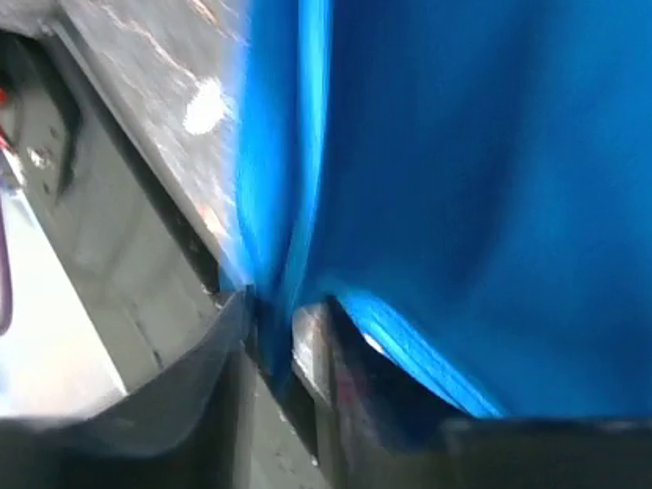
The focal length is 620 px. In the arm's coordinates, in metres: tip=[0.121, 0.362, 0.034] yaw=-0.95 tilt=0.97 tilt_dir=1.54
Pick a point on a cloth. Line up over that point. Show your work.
Cloth: at (520, 98)
Where the gripper would land: (284, 307)
Error right in the picture ~ 0.042 m
Error up in the picture ~ 0.051 m
Picture right, in the arm's axes = (cos(yaw), sin(yaw)) = (cos(-0.95), sin(-0.95)) = (0.582, -0.813)
Picture up, in the arm's axes = (-sin(yaw), cos(yaw)) = (0.813, 0.582)
Move = error right * picture right + error up * picture up = 0.042 * (0.582, -0.813) + 0.051 * (0.813, 0.582) = (0.066, -0.004) m
Target = tip + move = (0.121, 0.362) + (0.066, -0.004) = (0.187, 0.358) m
Distance to move = sqrt(0.066**2 + (-0.004)**2) = 0.066 m
Already lined up (within 0.02 m)? 0.066 >= 0.02, so no
